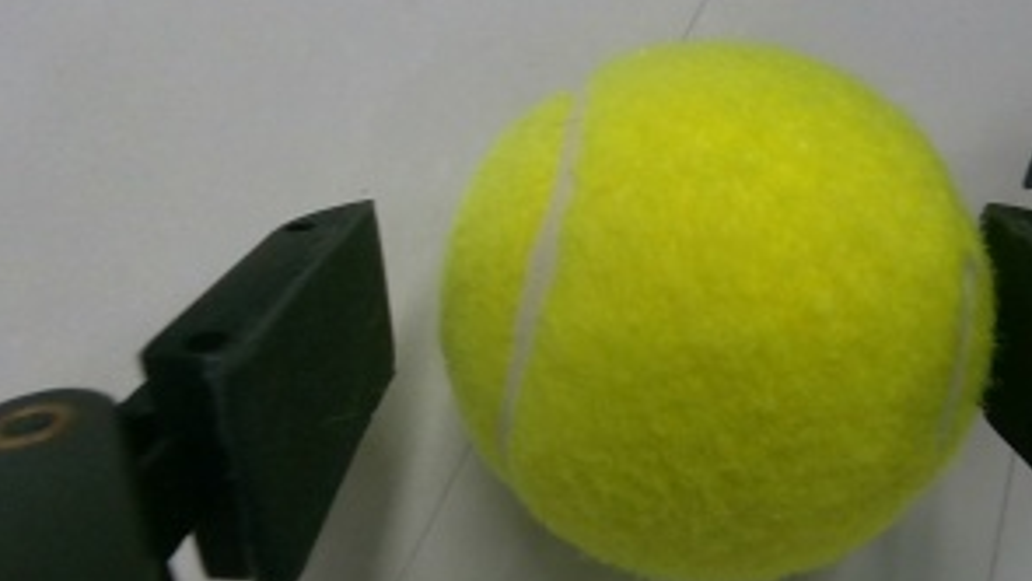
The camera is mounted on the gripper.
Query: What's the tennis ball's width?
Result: 0.056 metres.
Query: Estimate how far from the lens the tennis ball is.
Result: 0.068 metres.
